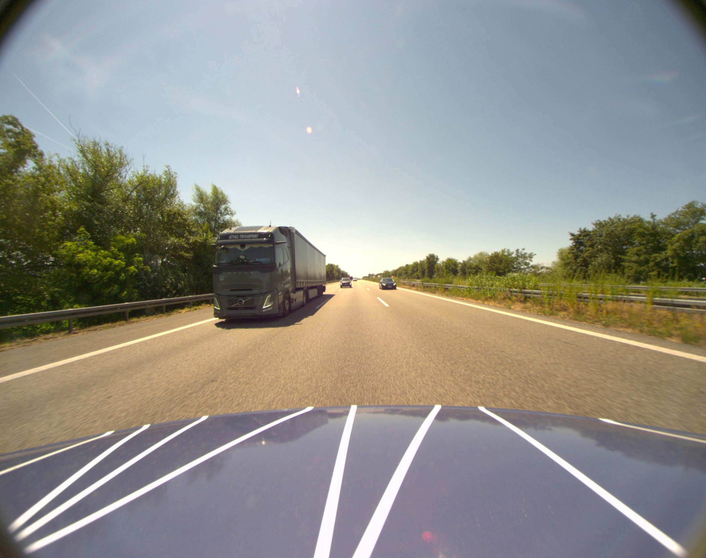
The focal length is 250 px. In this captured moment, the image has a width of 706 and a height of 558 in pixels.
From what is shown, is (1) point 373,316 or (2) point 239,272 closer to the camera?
(2) point 239,272

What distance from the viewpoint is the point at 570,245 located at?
118 ft

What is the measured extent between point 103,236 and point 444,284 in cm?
2371

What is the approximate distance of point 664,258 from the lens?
24.4 m

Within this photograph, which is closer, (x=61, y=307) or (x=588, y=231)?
(x=61, y=307)

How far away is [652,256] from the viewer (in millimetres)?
24401

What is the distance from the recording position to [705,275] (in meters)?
22.8

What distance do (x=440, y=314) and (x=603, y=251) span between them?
120ft

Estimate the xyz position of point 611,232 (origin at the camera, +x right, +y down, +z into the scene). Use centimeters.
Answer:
(2992, -575, 2888)

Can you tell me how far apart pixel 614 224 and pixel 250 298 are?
4206 cm

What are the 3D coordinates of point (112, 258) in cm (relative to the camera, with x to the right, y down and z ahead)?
(-1120, -107, 1148)

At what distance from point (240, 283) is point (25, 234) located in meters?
8.59

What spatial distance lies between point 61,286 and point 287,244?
9.05 metres

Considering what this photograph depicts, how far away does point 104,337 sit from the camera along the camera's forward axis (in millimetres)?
8084

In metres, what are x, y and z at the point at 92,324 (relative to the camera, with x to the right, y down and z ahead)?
(-11.05, 1.79, 10.47)

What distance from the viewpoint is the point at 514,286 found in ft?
40.8

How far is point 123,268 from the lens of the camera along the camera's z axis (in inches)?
445

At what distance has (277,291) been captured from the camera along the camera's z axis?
9.41 metres

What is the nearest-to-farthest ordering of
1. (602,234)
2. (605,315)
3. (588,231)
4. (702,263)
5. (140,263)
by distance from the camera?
(605,315)
(140,263)
(702,263)
(602,234)
(588,231)

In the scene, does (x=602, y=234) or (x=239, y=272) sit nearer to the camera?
(x=239, y=272)

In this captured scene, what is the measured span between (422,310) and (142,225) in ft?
57.2

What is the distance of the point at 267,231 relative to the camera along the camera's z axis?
9.95 metres

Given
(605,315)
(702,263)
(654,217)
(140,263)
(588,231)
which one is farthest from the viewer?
(588,231)
